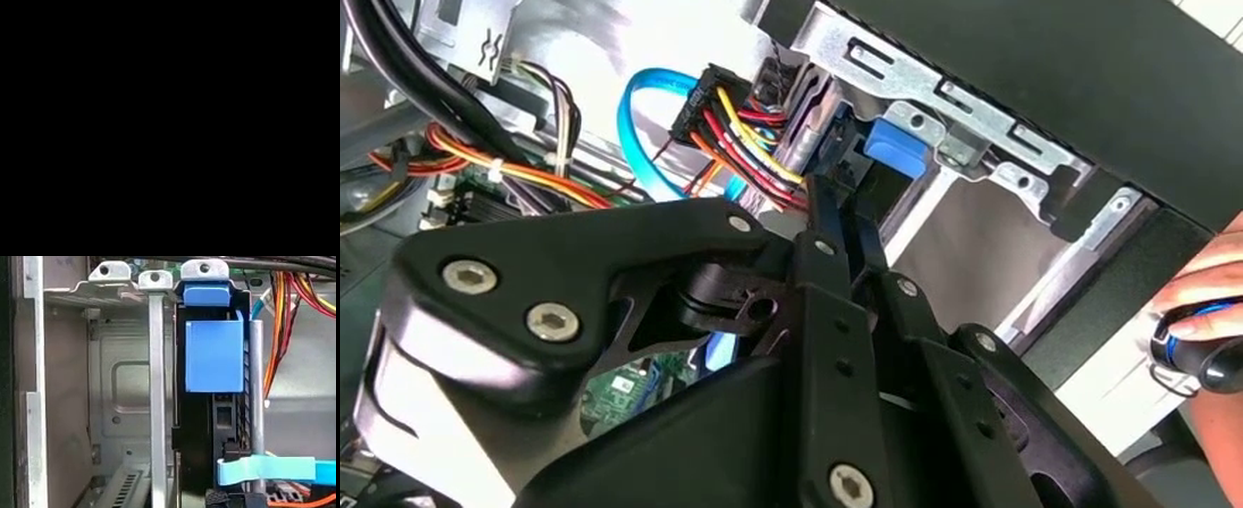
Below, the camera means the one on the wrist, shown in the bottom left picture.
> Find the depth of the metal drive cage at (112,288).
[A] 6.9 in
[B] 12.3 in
[A] 6.9 in
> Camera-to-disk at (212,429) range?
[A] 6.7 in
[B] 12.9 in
[A] 6.7 in
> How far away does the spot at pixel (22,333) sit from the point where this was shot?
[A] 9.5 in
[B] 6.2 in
[B] 6.2 in
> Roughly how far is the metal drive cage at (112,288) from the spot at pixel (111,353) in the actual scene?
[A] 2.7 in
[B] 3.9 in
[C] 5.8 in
[C] 5.8 in
